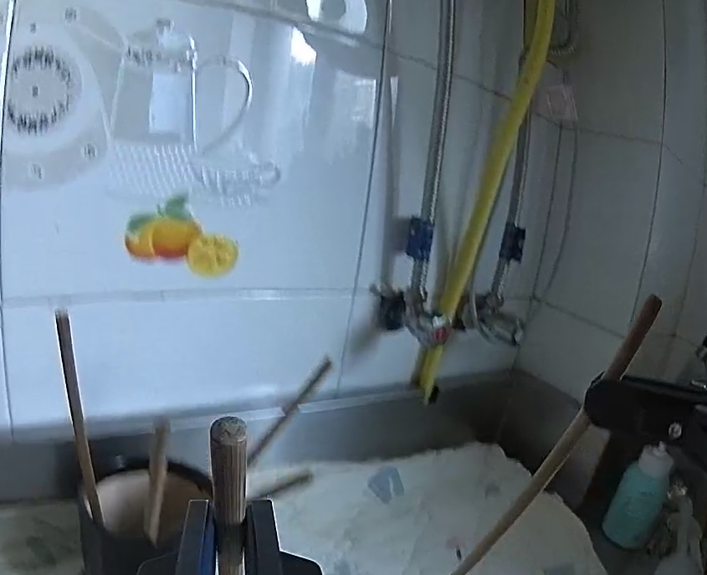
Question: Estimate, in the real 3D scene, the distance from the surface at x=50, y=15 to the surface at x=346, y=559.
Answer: 529 millimetres

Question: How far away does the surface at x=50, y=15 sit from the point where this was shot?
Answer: 295 millimetres

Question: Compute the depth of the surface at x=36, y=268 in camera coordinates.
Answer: 336 millimetres

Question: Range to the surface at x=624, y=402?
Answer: 174 millimetres

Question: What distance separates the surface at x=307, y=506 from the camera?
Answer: 479 millimetres

